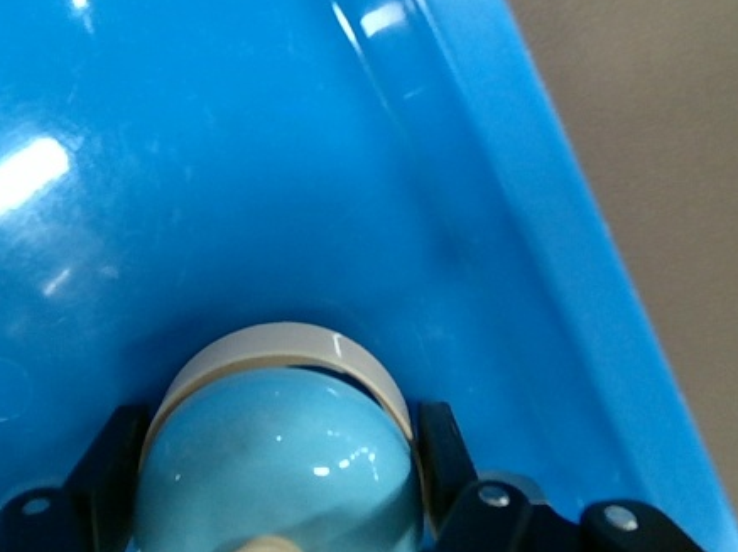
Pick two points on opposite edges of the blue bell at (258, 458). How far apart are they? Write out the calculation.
True size ≈ 5.5 cm
Edges: (141, 458), (414, 458)
Size in pixels = 414 - 141 = 273 px
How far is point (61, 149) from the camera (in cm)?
14.6
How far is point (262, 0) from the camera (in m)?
0.141
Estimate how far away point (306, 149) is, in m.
0.146
